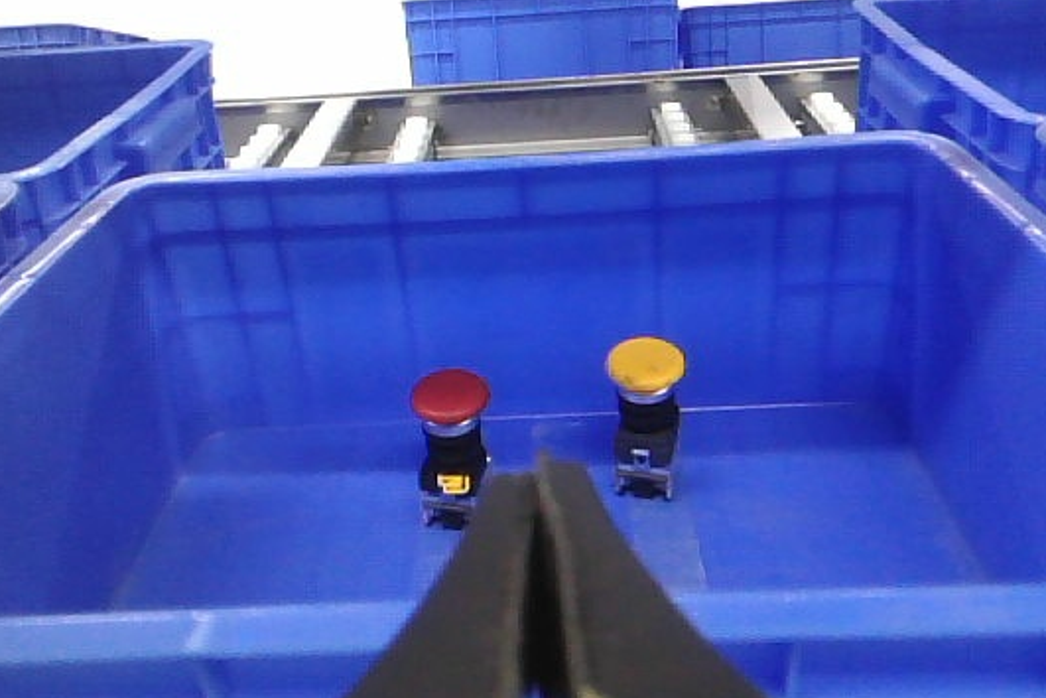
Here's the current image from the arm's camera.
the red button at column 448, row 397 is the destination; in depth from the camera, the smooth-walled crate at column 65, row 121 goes closer
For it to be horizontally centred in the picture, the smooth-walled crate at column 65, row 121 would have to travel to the right.
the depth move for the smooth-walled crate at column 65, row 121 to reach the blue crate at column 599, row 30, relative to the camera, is farther
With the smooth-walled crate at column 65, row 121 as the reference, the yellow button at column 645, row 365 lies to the right in the picture.
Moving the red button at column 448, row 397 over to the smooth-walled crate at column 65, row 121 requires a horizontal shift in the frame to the left.
